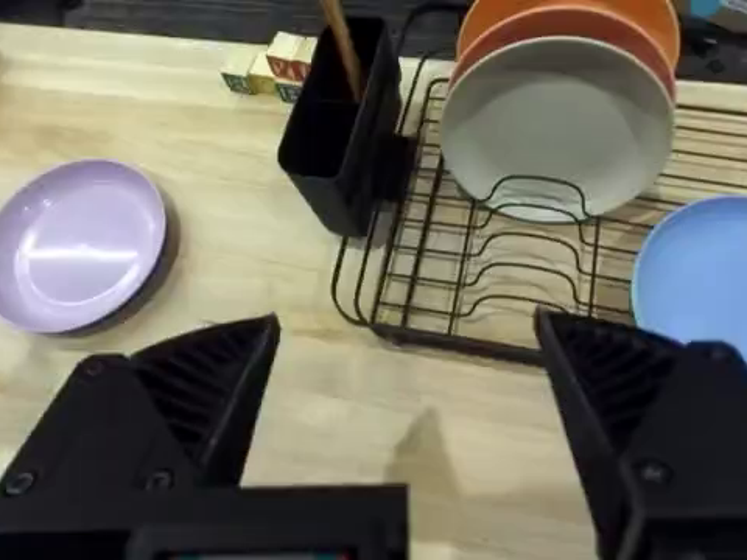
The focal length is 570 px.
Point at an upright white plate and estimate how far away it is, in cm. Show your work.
Location: (556, 126)
Edge pixels: (441, 129), (671, 129)
Span in the image = 671 − 441 = 230 px
Real span ≈ 17.2 cm
Distance = focal length × real span ÷ span in the image = 570 × 17.2 ÷ 230 = 42.6 cm
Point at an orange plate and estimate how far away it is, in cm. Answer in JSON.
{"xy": [564, 24], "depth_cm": 39.1}
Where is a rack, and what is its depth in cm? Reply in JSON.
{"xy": [424, 266], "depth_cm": 50.6}
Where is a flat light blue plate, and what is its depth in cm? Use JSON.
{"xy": [743, 304], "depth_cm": 44.5}
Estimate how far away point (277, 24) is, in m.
1.84
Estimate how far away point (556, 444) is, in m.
0.44
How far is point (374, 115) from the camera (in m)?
0.45
